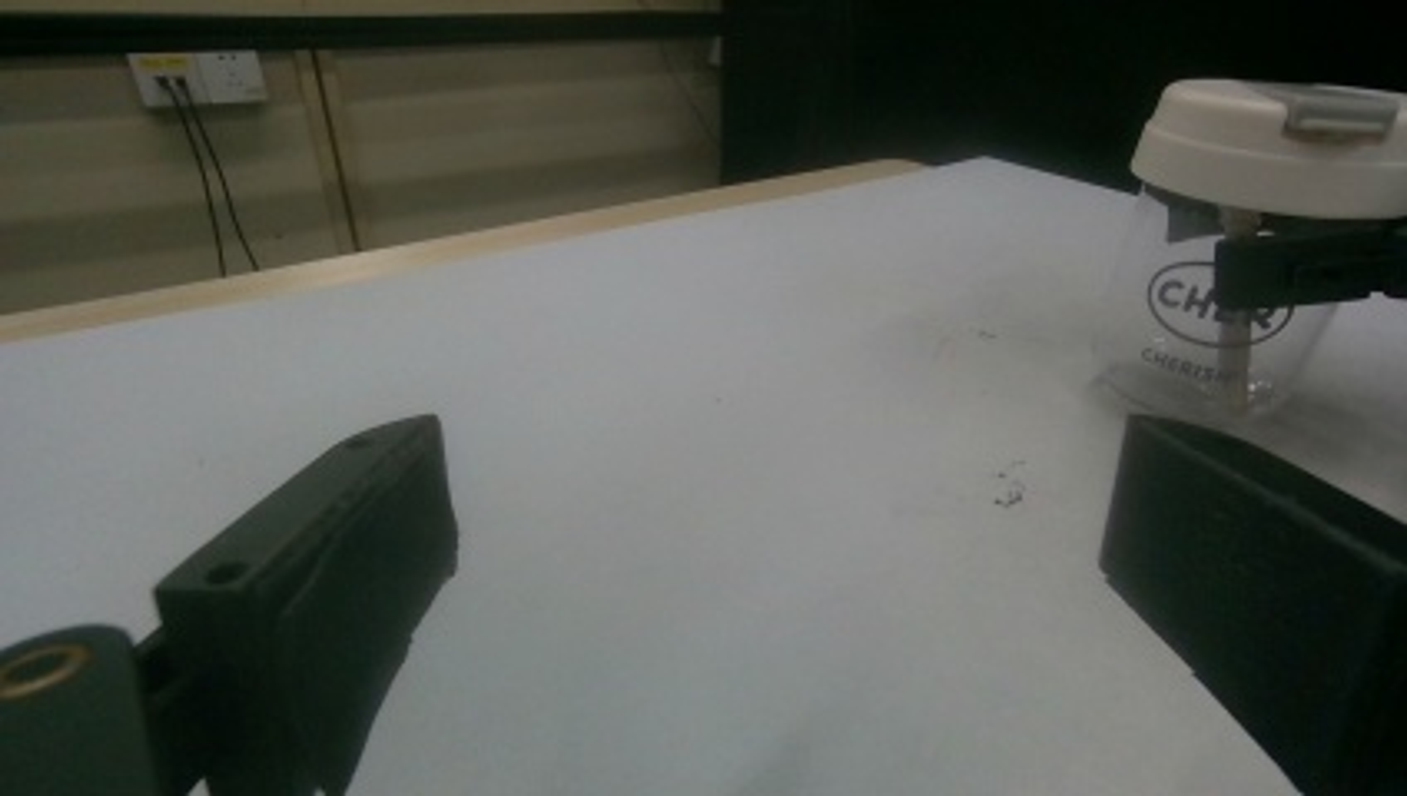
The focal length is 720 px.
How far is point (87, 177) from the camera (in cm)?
109.7
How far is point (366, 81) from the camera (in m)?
1.287
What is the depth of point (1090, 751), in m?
0.169
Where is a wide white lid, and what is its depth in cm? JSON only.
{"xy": [1272, 147], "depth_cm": 22.2}
